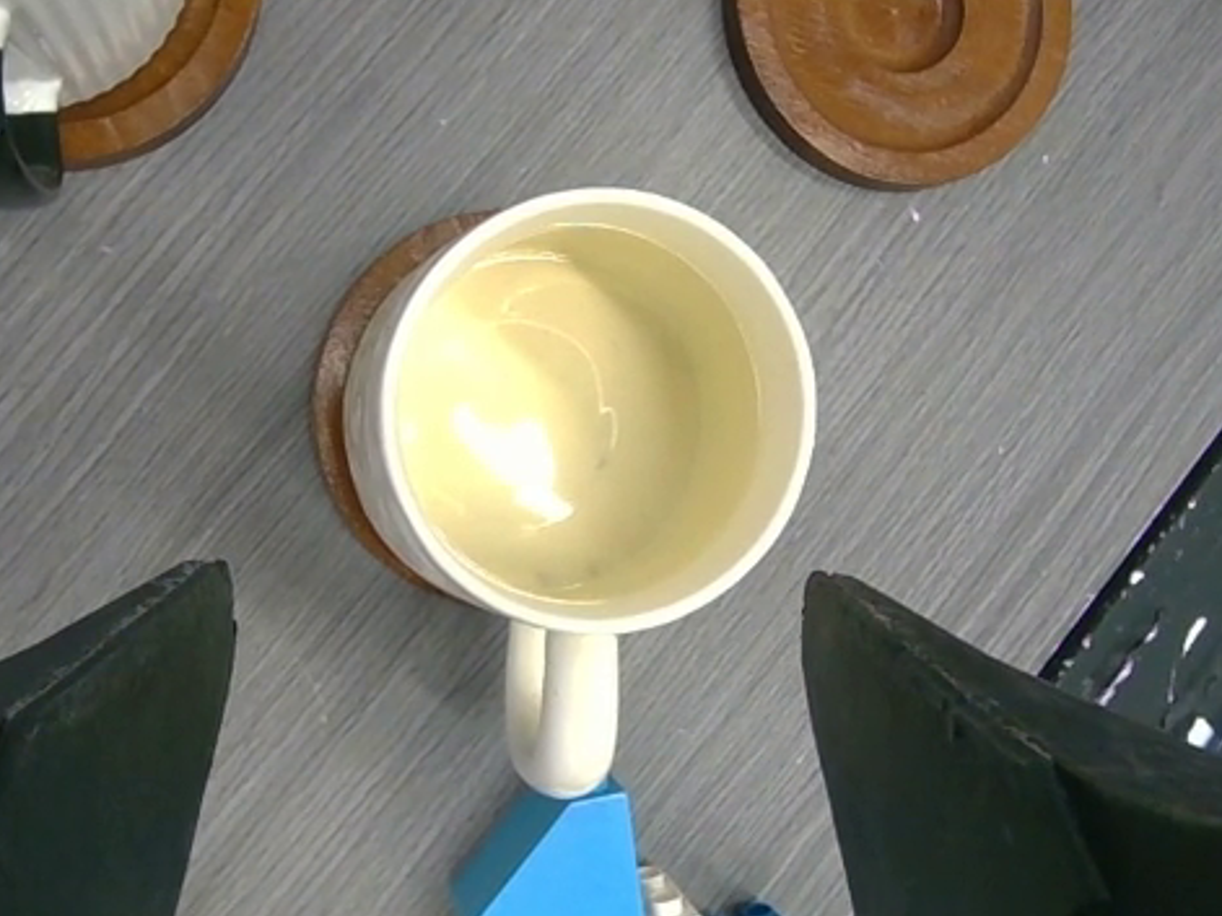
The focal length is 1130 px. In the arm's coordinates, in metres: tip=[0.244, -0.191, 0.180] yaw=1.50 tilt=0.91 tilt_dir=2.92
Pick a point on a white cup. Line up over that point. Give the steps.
White cup: pixel (582, 367)
Spot straight below the gripper: (445, 549)
Error right in the image ≈ 0.047 m
Error up in the image ≈ 0.044 m
Image right, in the arm's axes = (cos(yaw), sin(yaw)) = (cos(1.50), sin(1.50)) = (0.071, 0.997)
Image up, in the arm's axes = (-sin(yaw), cos(yaw)) = (-0.997, 0.071)
Move = error right × image right + error up × image up = 0.047 × (0.071, 0.997) + 0.044 × (-0.997, 0.071) = (-0.041, 0.050) m
Goal = tip + move = (0.244, -0.191) + (-0.041, 0.050) = (0.203, -0.141) m
Distance to move = √((-0.041)² + 0.050²) = 0.065 m
Already lined up (within 0.02 m)? 0.065 ≥ 0.02, so no
